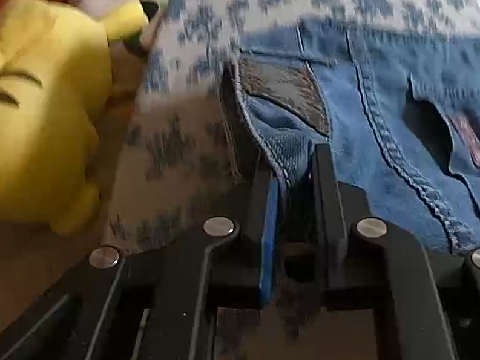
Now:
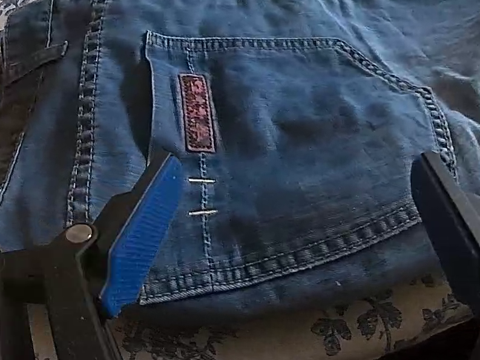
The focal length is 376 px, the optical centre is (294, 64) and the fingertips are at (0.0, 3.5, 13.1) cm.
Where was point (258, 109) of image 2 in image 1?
out of view
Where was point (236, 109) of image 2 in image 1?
out of view
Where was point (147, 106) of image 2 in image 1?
[438, 135]
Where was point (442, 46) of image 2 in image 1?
out of view
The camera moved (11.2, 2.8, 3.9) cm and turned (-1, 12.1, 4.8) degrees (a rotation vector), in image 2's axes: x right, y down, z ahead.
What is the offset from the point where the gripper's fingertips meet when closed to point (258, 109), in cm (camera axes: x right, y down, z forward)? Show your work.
In image 1: out of view, so can't triangulate
Estimated depth ≈ 19.0 cm
Right of the camera = (x − centre x) × depth ÷ focal length = (258 − 294) × 19.0 ÷ 376 = -1.8 cm
Down from the camera = (y − centre y) × depth ÷ focal length = (109 − 64) × 19.0 ÷ 376 = 2.3 cm
From the fingertips = (right, down, depth) − fingertips = (-1.8, 2.3, 19.0) − (0.0, 3.5, 13.1) = (-1.8, -1.2, 5.9) cm
Would the fingertips close on that exact spot? no
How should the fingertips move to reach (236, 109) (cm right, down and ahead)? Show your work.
In image 1: out of view, so can't triangulate
Estimated depth ≈ 18.9 cm
Right of the camera = (x − centre x) × depth ÷ focal length = (236 − 294) × 18.9 ÷ 376 = -2.9 cm
Down from the camera = (y − centre y) × depth ÷ focal length = (109 − 64) × 18.9 ÷ 376 = 2.3 cm
From the fingertips = (right, down, depth) − fingertips = (-2.9, 2.3, 18.9) − (0.0, 3.5, 13.1) = (-2.9, -1.2, 5.8) cm
Would the fingertips close on that exact spot? no
